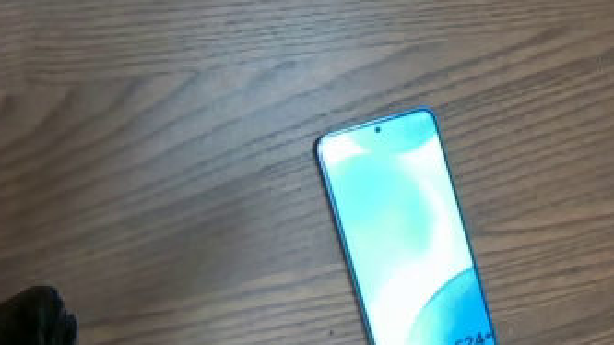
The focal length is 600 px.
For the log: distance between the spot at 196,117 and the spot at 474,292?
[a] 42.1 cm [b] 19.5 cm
b

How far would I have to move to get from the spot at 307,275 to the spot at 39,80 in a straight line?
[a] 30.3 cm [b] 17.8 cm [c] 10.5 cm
b

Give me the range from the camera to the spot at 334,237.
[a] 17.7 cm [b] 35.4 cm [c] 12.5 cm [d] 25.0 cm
b

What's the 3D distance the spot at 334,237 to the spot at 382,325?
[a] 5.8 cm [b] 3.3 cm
a

